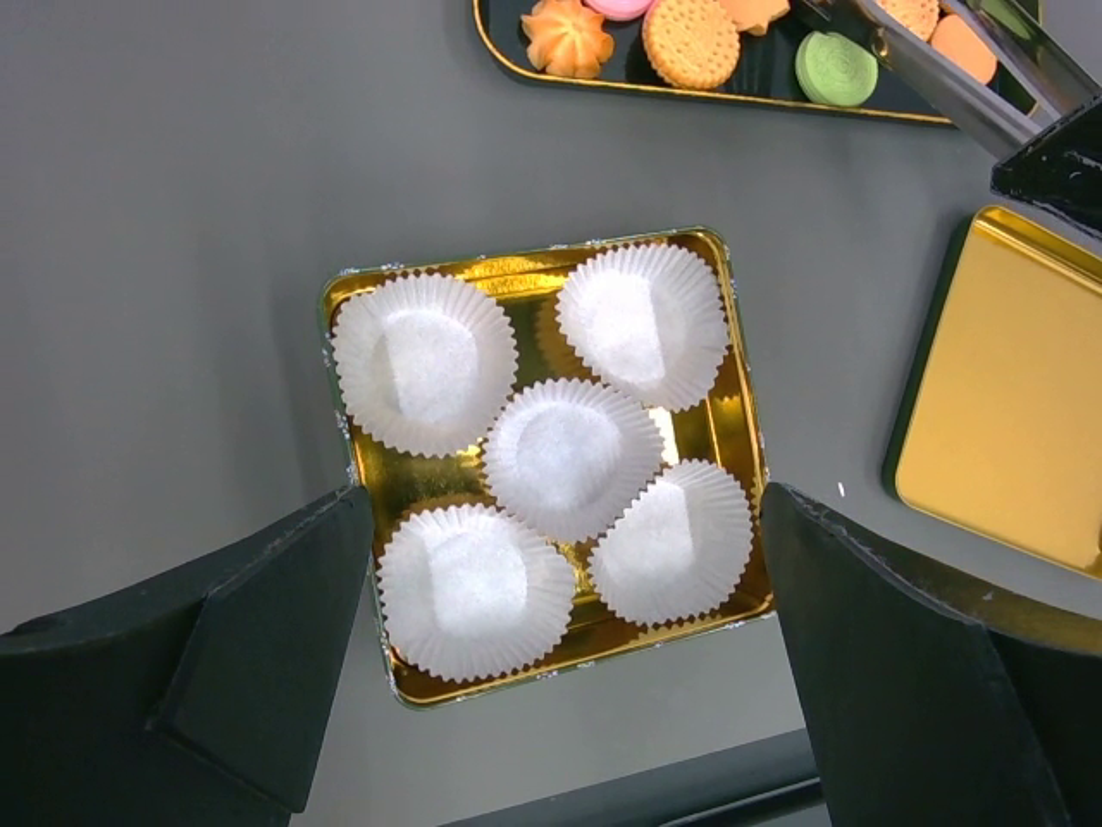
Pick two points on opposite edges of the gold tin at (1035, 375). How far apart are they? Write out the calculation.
True size ≈ 17.6 cm
Edge pixels: (989, 537), (1073, 245)
Size in pixels = √((1073 − 989)² + (537 − 245)²) = 304 px
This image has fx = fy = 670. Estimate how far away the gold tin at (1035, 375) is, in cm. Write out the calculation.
Depth = focal length × true size / size in pixels = 670 × 17.6 / 304 = 38.8 cm
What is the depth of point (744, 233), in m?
0.346
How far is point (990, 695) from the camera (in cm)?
6.8
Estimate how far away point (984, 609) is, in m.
0.078
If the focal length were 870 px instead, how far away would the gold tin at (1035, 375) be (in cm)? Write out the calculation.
Depth = focal length × true size / size in pixels = 870 × 17.6 / 304 = 50.4 cm
